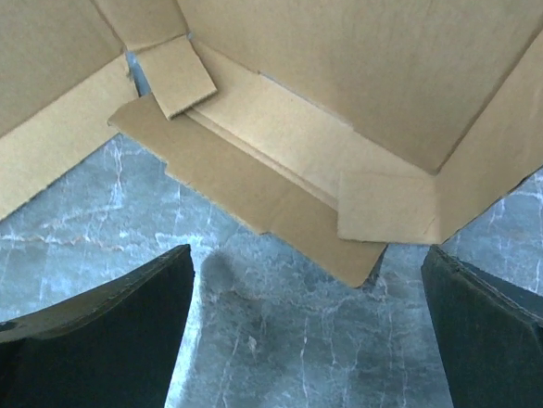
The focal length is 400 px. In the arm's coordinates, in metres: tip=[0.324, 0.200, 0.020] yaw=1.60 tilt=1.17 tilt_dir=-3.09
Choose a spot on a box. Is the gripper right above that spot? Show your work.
Box: pixel (358, 105)
Going straight down, the gripper lands at: (308, 257)
Error right in the image ≈ 0.021 m
Error up in the image ≈ 0.054 m
Image right, in the arm's axes = (cos(yaw), sin(yaw)) = (cos(1.60), sin(1.60)) = (-0.029, 1.000)
Image up, in the arm's axes = (-sin(yaw), cos(yaw)) = (-1.000, -0.029)
Move = error right * image right + error up * image up = 0.021 * (-0.029, 1.000) + 0.054 * (-1.000, -0.029) = (-0.055, 0.019) m
Goal = tip + move = (0.324, 0.200) + (-0.055, 0.019) = (0.269, 0.219) m
Length of the move = sqrt((-0.055)^2 + 0.019^2) = 0.058 m
Lined up (within 0.02 m)? 0.058 >= 0.02, so no
